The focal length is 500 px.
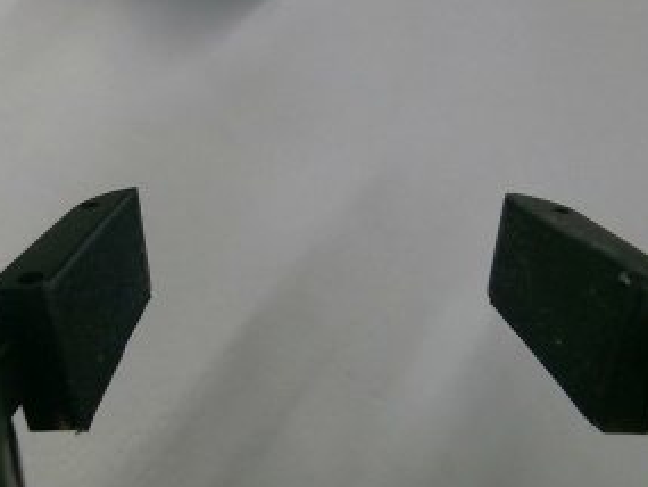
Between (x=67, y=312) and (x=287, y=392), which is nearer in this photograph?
(x=67, y=312)

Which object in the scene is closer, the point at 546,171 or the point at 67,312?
the point at 67,312

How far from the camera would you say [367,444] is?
0.141m

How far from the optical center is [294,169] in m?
0.170

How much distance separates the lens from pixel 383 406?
144mm

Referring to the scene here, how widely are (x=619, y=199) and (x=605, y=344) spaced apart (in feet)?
0.337

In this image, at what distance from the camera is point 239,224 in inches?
6.47

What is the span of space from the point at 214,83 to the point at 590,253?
0.145 meters

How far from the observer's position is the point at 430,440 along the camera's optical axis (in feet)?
0.463

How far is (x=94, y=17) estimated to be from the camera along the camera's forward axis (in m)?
0.195

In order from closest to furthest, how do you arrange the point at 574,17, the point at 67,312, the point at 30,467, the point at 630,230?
the point at 67,312 < the point at 30,467 < the point at 630,230 < the point at 574,17

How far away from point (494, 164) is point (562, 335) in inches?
3.62

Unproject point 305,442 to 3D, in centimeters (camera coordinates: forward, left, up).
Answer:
(14.1, 0.5, -5.7)

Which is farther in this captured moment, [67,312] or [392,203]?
[392,203]

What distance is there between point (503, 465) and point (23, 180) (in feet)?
0.596

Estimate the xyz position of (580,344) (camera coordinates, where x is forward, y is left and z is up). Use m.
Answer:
(0.086, -0.043, -0.017)

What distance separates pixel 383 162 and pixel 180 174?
0.071 m

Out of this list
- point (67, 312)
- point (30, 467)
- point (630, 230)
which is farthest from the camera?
point (630, 230)

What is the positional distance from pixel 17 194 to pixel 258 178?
0.289 feet

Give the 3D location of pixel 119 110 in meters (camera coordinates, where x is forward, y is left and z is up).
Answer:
(0.180, 0.078, 0.050)

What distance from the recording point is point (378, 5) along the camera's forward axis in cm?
19.1

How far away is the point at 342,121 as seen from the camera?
0.176 m

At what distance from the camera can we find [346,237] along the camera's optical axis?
0.530 feet
